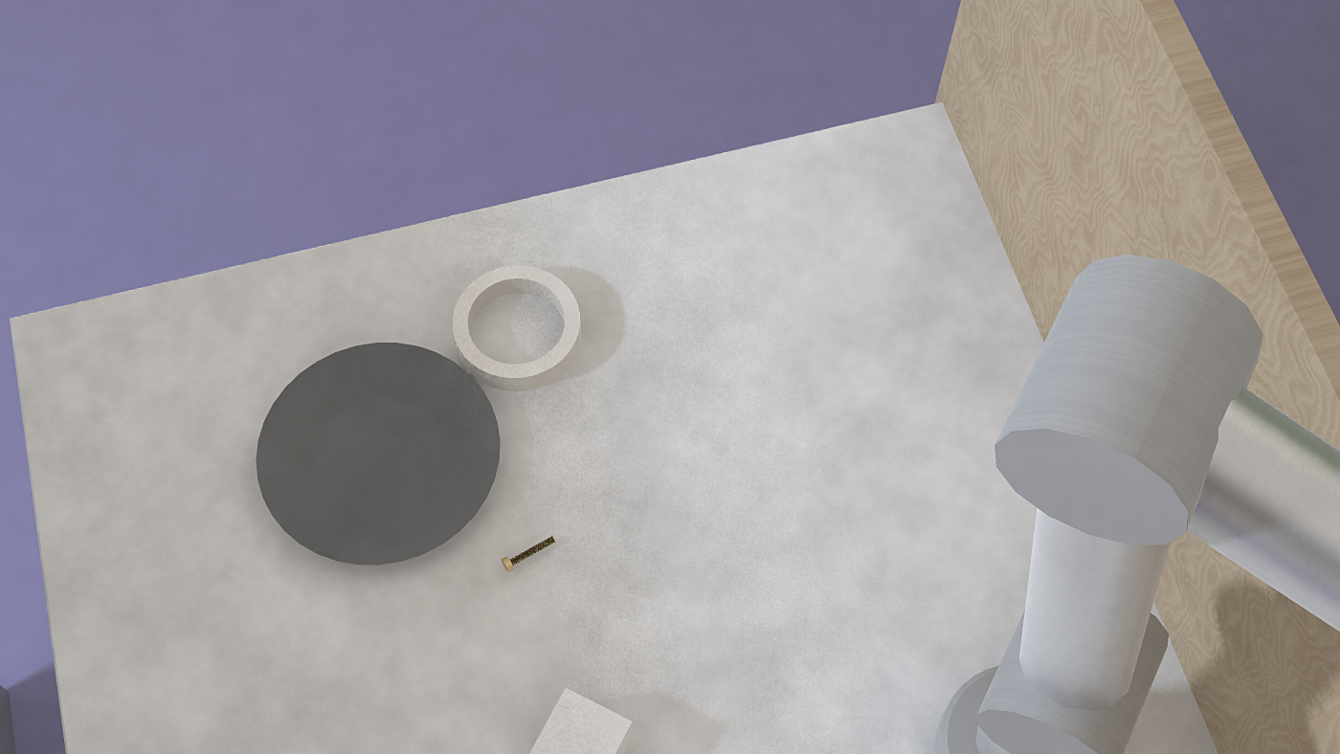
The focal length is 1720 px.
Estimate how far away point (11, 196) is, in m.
2.412
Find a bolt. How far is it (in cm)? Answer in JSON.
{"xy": [525, 554], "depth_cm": 127.9}
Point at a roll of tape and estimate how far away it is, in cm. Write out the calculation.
Pixel: (515, 284)
Edge pixels: (453, 328), (580, 328)
Apparent size = 580 − 453 = 127 px
Real size ≈ 9.9 cm
Depth = focal length × real size ÷ apparent size = 1720 × 9.9 ÷ 127 = 134.1 cm
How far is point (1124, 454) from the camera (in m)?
0.699
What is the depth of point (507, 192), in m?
2.424
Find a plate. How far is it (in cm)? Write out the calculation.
Pixel: (378, 454)
Edge pixels: (256, 453), (499, 453)
Apparent size = 499 − 256 = 243 px
Real size ≈ 18.3 cm
Depth = focal length × real size ÷ apparent size = 1720 × 18.3 ÷ 243 = 129.5 cm
